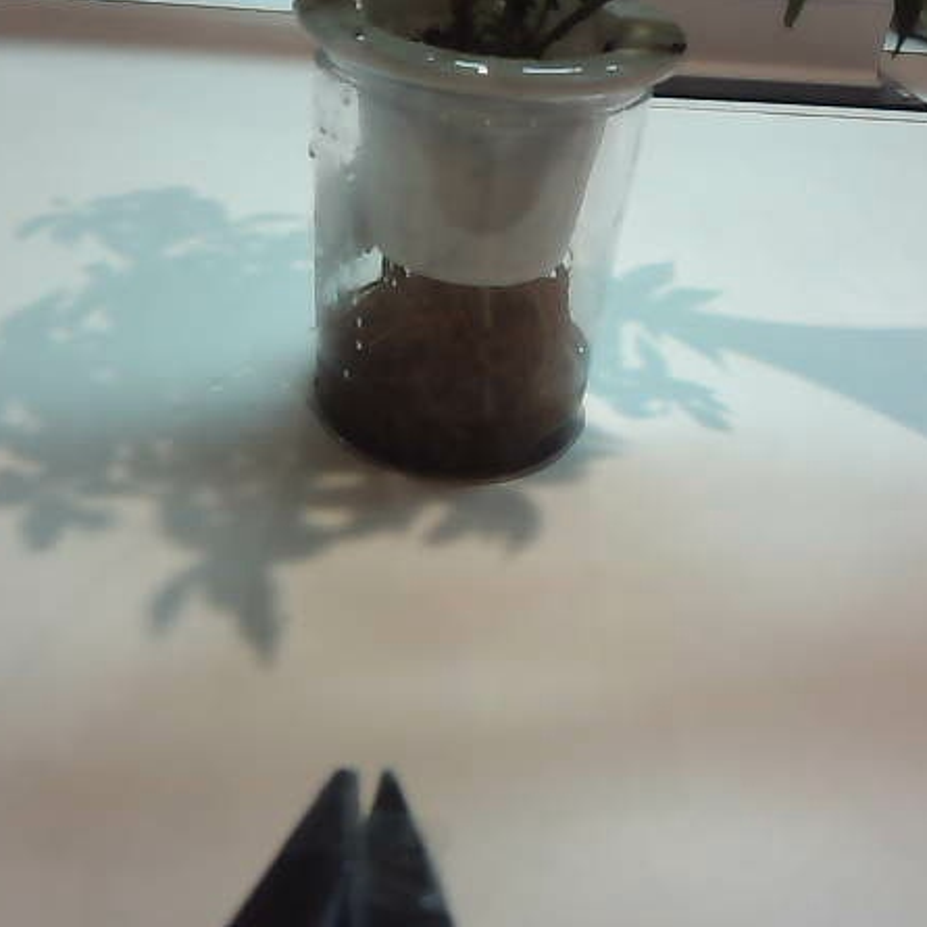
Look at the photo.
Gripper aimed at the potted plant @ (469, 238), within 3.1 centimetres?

yep

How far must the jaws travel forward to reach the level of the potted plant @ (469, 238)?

Something like 20.5 centimetres.

